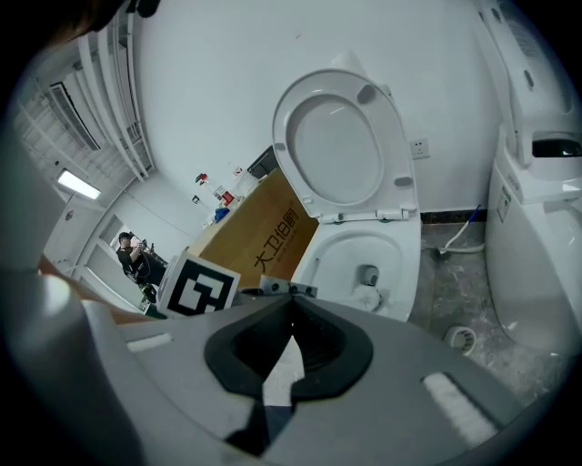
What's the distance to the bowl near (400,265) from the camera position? roughly 11.0 inches
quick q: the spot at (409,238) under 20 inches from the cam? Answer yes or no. yes
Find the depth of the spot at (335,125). roughly 10.3 inches
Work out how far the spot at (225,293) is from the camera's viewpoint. roughly 4.7 inches
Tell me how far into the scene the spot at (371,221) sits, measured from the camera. roughly 15.5 inches
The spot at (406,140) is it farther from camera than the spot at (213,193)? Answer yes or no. no
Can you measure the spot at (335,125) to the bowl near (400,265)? roughly 14.3 inches
